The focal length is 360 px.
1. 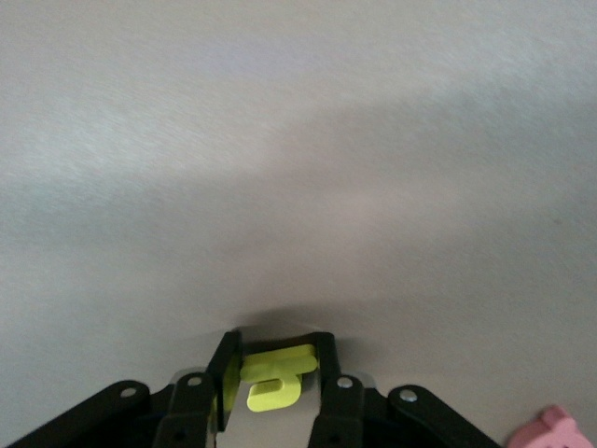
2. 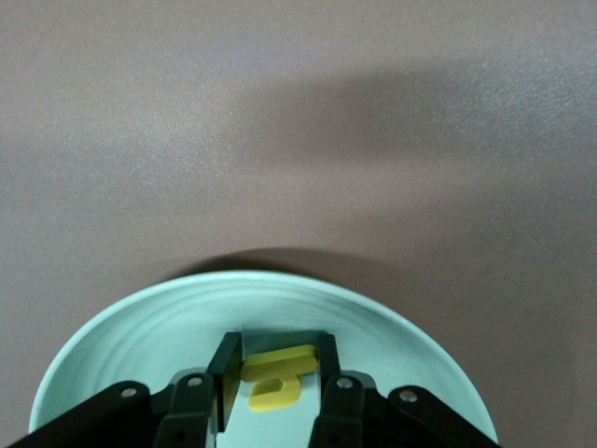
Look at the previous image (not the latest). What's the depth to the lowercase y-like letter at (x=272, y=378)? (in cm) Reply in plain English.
The picture puts the lowercase y-like letter at (x=272, y=378) at a depth of 14.7 centimetres.
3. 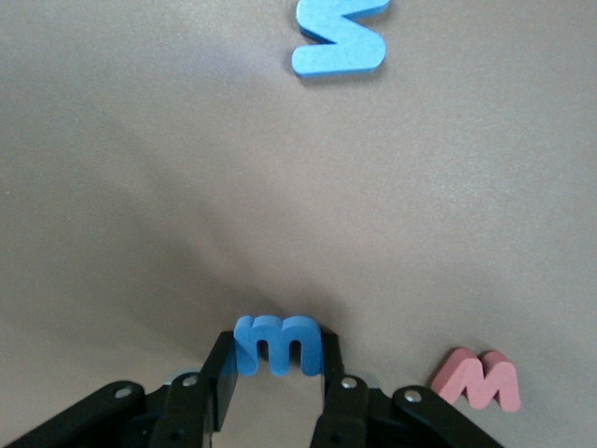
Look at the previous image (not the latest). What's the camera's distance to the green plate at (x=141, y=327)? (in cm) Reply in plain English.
Measured from the camera, the green plate at (x=141, y=327) is 15.5 centimetres away.
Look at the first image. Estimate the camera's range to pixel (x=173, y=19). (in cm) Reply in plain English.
Looking through the camera, pixel (x=173, y=19) is about 13.0 centimetres away.
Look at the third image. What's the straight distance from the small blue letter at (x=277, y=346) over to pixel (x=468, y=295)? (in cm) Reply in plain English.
A string stretched from the small blue letter at (x=277, y=346) to pixel (x=468, y=295) would measure 8.1 centimetres.
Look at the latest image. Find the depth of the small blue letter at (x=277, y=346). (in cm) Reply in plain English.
Relative to the camera, the small blue letter at (x=277, y=346) sits at a depth of 14.8 centimetres.
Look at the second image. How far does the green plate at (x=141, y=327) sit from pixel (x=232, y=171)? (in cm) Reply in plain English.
A straight line from pixel (x=232, y=171) to the green plate at (x=141, y=327) would be 7.8 centimetres long.
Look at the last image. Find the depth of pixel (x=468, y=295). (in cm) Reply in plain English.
Relative to the camera, pixel (x=468, y=295) sits at a depth of 14.9 centimetres.
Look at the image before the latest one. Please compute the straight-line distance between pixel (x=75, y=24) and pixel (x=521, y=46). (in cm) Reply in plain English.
The actual distance between pixel (x=75, y=24) and pixel (x=521, y=46) is close to 16.5 centimetres.
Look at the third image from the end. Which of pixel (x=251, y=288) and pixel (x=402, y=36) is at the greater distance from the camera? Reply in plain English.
Of the two, pixel (x=251, y=288) and pixel (x=402, y=36), the farther is pixel (x=251, y=288).
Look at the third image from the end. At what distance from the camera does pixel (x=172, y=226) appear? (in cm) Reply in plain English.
Seen from the camera, pixel (x=172, y=226) lies at a depth of 14.8 centimetres.
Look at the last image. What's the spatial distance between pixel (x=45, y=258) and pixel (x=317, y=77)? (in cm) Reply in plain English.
The distance separating pixel (x=45, y=258) and pixel (x=317, y=77) is roughly 13.1 centimetres.
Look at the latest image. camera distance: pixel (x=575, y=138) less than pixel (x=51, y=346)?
Yep
